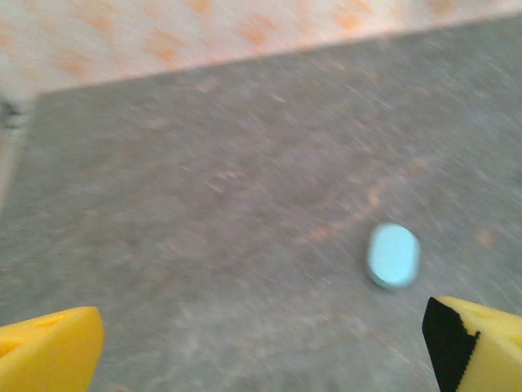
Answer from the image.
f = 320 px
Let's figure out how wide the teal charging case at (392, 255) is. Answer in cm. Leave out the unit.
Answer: 4.7
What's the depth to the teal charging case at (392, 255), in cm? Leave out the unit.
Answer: 29.6
